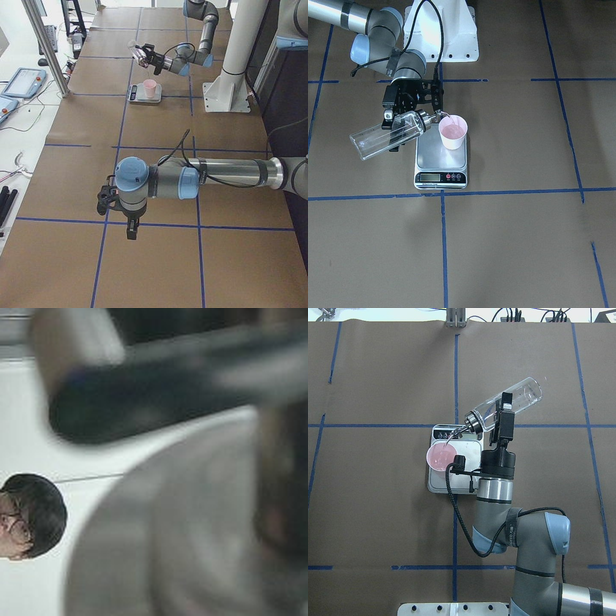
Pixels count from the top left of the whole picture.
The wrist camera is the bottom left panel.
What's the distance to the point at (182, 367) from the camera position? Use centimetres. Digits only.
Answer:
11.7
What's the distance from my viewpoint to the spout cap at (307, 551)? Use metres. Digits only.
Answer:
0.134
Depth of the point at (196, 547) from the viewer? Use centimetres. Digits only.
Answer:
13.7
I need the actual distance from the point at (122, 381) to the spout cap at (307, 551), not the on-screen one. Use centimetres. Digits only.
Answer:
4.8
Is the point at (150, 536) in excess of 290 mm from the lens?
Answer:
No
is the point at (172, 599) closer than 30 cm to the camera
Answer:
Yes
